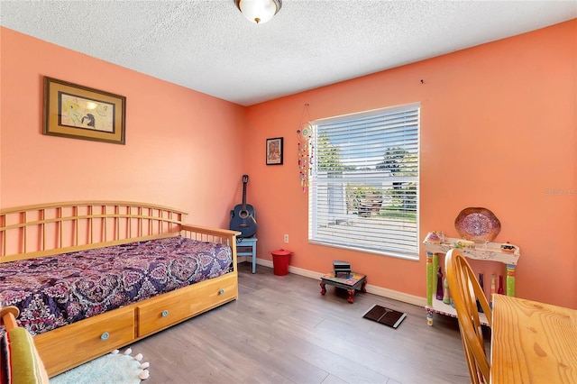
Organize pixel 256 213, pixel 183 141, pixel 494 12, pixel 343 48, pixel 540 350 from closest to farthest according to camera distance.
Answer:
pixel 540 350, pixel 494 12, pixel 343 48, pixel 183 141, pixel 256 213

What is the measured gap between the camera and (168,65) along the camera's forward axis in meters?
2.62

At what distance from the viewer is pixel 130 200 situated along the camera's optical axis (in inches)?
108

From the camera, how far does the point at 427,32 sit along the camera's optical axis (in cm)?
201

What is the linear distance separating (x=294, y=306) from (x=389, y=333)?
2.81 feet

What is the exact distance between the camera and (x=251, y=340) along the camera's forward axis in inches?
74.8

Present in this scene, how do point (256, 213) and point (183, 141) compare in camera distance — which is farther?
point (256, 213)

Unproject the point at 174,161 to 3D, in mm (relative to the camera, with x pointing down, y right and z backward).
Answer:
(-363, -1370, -3137)

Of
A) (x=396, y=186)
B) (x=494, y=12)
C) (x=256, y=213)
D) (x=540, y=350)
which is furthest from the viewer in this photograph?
(x=256, y=213)

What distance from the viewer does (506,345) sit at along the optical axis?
68 cm

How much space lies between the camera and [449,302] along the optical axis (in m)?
2.12

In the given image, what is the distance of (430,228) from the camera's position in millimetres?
2449

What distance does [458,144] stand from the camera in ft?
7.57

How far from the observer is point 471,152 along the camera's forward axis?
2.24 m

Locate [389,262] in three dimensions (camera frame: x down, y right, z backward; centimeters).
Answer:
(72, 103, -267)

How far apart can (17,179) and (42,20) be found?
1.23m

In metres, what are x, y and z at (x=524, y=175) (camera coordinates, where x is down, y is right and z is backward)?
(-0.13, 1.84, -2.03)

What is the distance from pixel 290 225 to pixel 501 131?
2.37m

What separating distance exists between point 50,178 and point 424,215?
11.1ft

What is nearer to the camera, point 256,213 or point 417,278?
point 417,278

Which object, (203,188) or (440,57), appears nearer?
(440,57)

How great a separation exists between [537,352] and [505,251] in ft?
5.21

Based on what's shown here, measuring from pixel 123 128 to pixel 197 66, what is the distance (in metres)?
1.00
